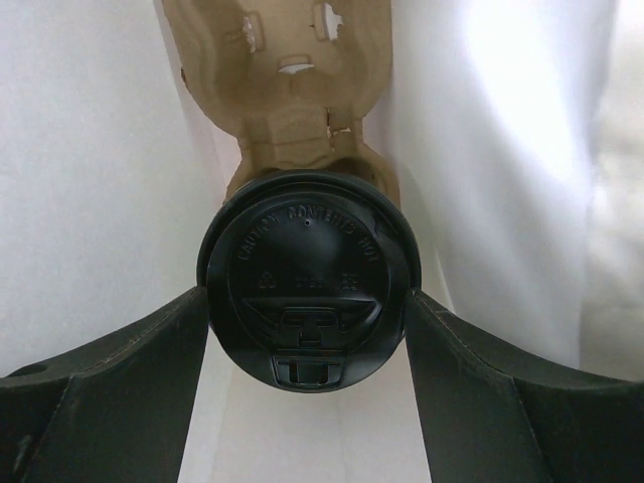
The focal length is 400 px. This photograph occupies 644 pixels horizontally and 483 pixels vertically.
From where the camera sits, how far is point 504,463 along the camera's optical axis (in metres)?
0.07

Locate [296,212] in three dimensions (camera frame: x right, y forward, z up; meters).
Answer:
(-0.010, 0.140, 0.012)

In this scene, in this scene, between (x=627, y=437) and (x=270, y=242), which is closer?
(x=627, y=437)

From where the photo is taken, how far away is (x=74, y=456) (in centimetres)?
6.8

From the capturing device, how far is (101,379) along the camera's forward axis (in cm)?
7.4

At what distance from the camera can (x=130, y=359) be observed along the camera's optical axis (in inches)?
3.35

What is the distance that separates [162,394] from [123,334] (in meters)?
0.02

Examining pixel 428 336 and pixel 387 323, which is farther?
pixel 387 323

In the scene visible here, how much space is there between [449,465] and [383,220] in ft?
0.26

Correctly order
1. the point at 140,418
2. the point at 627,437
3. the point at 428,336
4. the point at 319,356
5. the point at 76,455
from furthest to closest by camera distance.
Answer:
the point at 319,356 > the point at 428,336 > the point at 140,418 > the point at 76,455 > the point at 627,437

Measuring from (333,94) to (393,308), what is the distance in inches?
3.62

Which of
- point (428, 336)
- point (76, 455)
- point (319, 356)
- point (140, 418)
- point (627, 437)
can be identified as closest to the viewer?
point (627, 437)

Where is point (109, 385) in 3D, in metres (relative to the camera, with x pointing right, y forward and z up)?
(-0.043, 0.077, -0.028)

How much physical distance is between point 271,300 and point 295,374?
0.03 m

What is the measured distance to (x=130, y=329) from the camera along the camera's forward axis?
100mm

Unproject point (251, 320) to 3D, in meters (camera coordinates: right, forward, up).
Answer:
(-0.027, 0.144, -0.027)

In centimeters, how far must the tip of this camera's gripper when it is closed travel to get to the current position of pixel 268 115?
7.6

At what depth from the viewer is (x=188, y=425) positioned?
4.80 inches

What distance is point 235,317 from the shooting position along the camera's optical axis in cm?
14.4

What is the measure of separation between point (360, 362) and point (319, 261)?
0.131ft

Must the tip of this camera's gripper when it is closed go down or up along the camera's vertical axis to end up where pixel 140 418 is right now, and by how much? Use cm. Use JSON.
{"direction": "down", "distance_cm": 2.1}

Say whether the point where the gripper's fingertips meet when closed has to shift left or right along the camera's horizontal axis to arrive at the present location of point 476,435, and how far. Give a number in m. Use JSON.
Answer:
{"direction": "right", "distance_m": 0.037}

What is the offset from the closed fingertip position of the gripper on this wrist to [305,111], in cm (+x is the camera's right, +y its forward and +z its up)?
(-0.2, 1.5, 7.5)

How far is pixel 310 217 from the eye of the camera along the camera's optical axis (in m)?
0.14

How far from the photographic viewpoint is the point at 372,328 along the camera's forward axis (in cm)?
14.3

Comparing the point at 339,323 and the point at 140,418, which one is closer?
the point at 140,418
